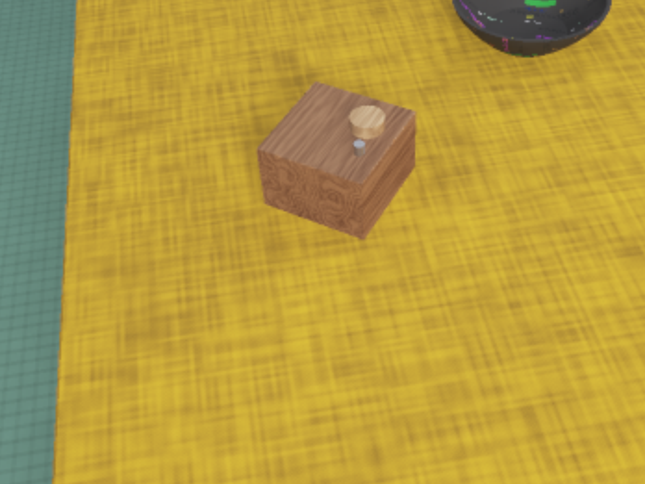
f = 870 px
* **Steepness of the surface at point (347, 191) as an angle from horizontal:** 90°
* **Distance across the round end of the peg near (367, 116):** 22 millimetres
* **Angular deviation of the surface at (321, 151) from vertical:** 90°
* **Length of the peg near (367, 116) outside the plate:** 8 millimetres
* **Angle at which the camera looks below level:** 47°
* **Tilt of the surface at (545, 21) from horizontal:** 2°
